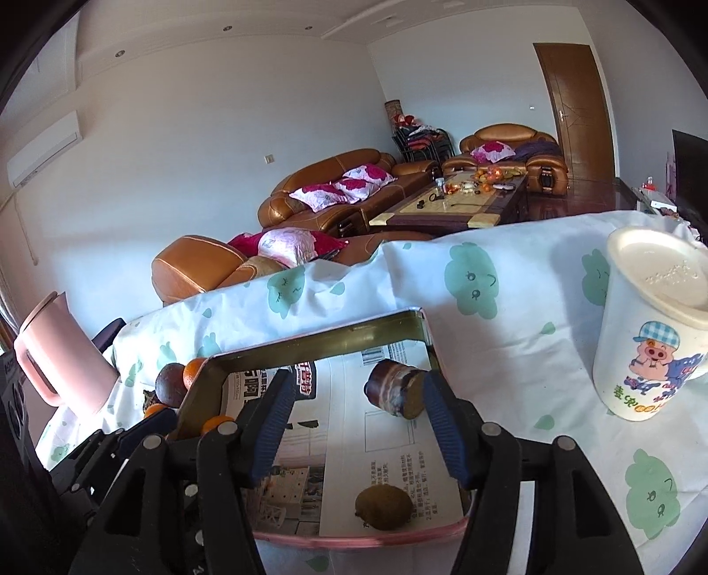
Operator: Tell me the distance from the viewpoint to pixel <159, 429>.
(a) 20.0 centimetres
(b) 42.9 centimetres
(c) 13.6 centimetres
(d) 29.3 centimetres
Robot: c
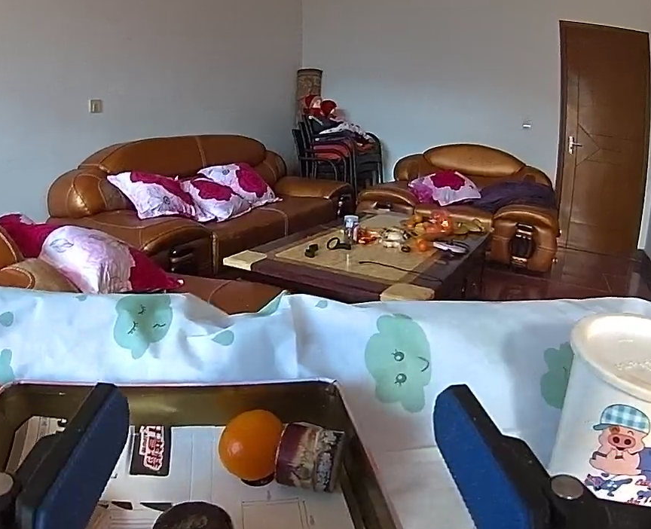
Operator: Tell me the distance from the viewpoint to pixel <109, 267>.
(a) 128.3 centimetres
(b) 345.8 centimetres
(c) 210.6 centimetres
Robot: a
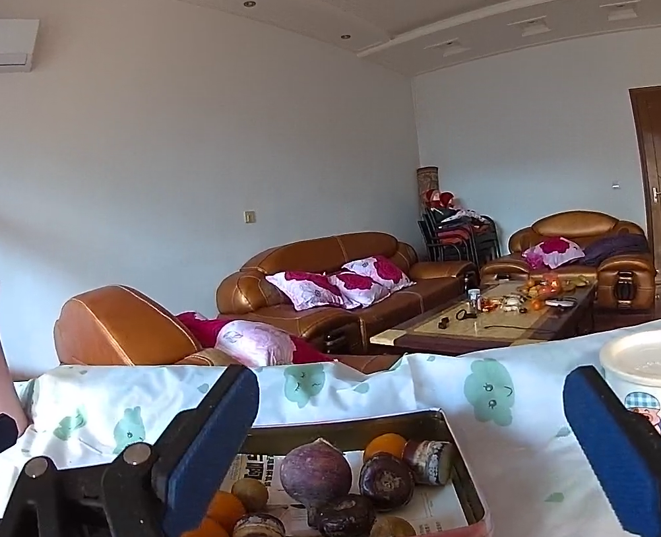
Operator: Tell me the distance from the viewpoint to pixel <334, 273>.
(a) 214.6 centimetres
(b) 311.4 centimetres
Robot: b
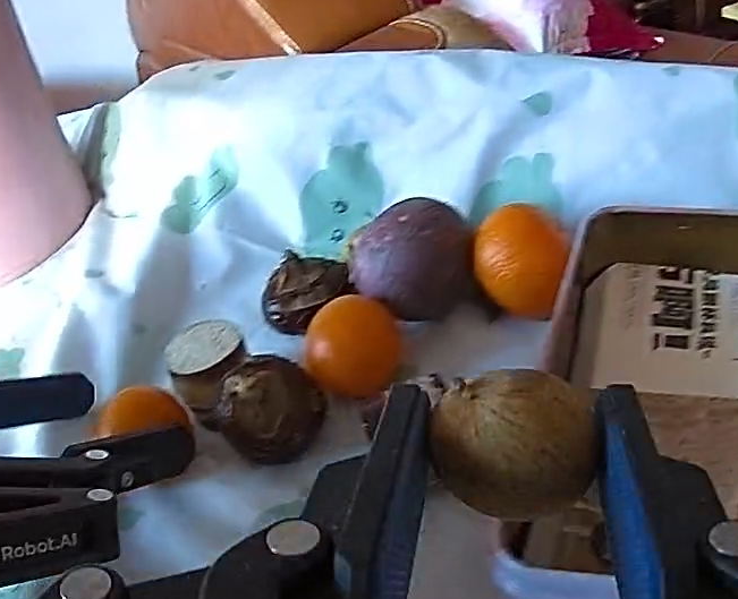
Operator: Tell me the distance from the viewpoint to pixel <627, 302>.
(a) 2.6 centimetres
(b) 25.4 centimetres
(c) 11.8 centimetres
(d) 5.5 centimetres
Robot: b
